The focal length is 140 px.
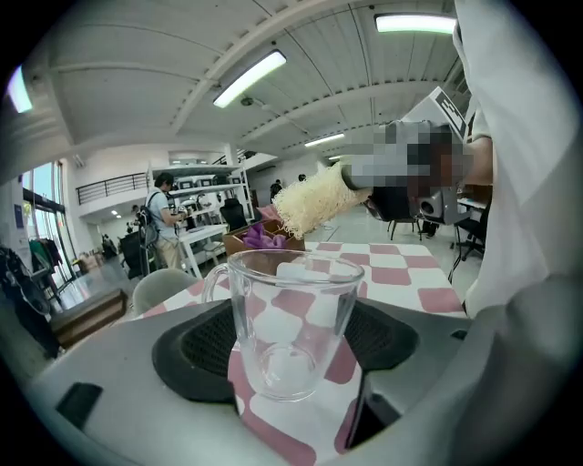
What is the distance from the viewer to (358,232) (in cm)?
287.2

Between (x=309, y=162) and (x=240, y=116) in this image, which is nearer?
(x=240, y=116)

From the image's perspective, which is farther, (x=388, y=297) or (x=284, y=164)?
(x=284, y=164)

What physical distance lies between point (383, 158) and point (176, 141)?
11.661 ft

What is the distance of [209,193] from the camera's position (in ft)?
8.979

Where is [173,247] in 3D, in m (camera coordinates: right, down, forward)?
(-1.347, 0.169, 1.272)

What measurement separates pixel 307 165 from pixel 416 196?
525.6 centimetres

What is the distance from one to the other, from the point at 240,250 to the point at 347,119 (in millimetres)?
4072

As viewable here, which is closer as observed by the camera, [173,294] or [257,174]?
[173,294]

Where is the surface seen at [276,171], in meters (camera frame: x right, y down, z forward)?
(-0.603, -2.306, 4.941)

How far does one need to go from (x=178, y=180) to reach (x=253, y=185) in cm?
347.7

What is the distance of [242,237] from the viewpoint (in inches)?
14.48

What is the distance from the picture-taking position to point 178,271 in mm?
519

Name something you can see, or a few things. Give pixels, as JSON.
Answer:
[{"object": "glass cup", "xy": [287, 305]}]

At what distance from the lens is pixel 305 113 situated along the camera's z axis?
2.320m

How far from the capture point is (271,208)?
290.8cm

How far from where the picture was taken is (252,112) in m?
2.228

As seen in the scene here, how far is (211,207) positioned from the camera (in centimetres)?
240.0
